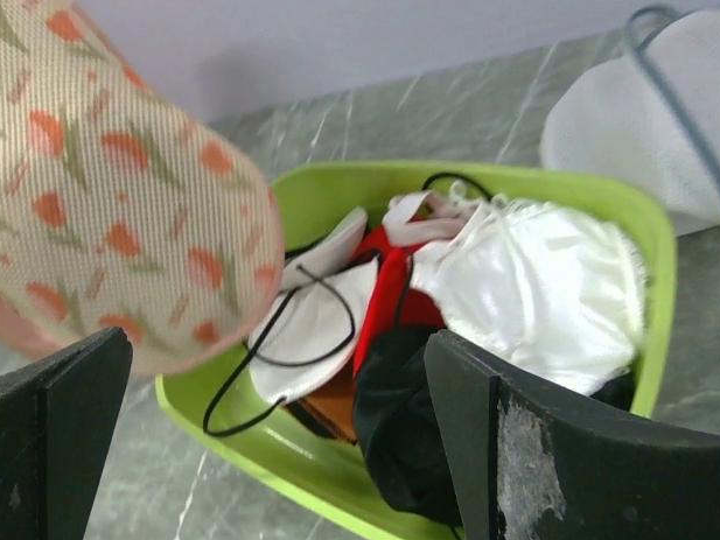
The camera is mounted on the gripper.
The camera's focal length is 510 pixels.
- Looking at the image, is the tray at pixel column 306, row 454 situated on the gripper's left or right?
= right
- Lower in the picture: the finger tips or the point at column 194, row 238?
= the finger tips
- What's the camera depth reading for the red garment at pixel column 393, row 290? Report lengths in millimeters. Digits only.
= 337
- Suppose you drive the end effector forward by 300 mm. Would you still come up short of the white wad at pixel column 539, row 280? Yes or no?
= no
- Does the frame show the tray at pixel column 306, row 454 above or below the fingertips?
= below
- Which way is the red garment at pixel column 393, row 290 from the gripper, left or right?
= right
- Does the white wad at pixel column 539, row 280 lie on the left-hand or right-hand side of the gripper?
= right
